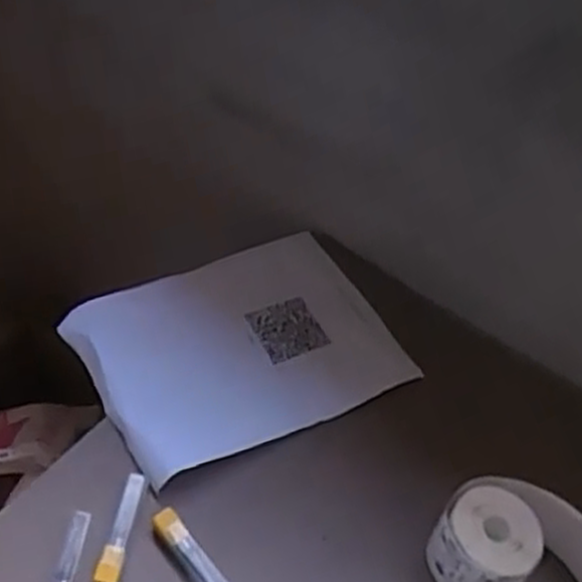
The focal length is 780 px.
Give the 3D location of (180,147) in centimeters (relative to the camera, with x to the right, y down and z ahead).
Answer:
(-20.9, -27.1, 145.1)

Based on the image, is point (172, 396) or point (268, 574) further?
point (172, 396)

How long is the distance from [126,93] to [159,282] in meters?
0.57

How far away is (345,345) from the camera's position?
0.76 m

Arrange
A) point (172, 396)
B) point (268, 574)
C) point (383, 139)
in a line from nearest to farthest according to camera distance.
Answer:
point (268, 574), point (172, 396), point (383, 139)

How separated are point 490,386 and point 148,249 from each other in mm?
1125

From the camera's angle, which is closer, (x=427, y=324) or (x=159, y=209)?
(x=427, y=324)

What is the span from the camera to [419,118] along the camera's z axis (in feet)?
2.81

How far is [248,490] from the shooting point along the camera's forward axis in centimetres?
64.4

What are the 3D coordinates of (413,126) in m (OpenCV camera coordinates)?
(0.133, -0.180, 0.855)

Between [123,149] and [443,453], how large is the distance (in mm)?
927

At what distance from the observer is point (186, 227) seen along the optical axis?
65.94 inches

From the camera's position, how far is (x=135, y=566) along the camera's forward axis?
59.1 cm

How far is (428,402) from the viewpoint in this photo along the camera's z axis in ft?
2.39

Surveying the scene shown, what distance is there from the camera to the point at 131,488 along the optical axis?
617mm

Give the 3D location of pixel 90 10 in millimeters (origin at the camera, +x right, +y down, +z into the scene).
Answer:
(-257, -360, 964)

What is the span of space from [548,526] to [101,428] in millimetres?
358

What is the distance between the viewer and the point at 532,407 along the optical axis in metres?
0.71

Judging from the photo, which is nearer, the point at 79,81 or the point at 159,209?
the point at 79,81

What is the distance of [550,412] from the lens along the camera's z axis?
2.338 ft

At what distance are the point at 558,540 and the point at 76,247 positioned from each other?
1.25 m

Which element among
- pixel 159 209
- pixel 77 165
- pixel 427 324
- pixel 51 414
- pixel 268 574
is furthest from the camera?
pixel 159 209
